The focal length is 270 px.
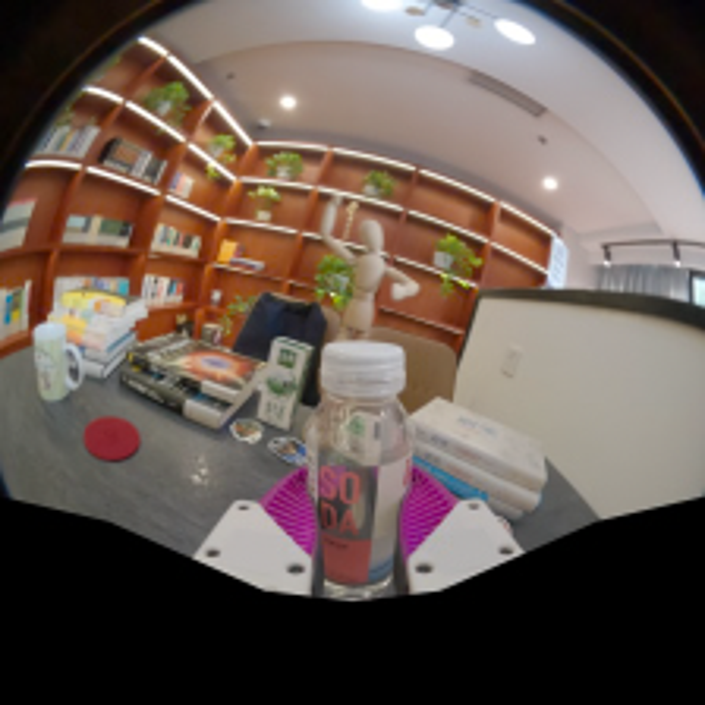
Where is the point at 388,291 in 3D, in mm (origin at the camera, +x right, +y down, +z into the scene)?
(288, -501, 2257)

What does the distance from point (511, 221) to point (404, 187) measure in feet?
3.480

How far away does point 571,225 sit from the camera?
1.735m

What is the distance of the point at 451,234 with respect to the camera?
85.18 inches

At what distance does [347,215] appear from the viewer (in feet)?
7.243

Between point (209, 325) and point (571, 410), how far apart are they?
2722 mm

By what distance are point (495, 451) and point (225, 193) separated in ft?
9.359

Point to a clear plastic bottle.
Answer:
(360, 473)

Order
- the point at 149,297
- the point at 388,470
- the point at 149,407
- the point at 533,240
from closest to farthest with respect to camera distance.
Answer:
the point at 388,470
the point at 149,407
the point at 149,297
the point at 533,240

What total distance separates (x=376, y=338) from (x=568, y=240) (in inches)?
90.27

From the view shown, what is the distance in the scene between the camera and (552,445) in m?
0.483

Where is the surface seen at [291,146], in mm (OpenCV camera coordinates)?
(-577, -1870, 1939)

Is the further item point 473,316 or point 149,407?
point 473,316

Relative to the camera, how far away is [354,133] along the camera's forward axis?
5.873 ft

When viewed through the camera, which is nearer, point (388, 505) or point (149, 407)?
point (388, 505)

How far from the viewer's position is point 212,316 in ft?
8.011

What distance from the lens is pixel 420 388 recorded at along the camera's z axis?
1.004 metres

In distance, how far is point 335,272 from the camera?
212.0 centimetres
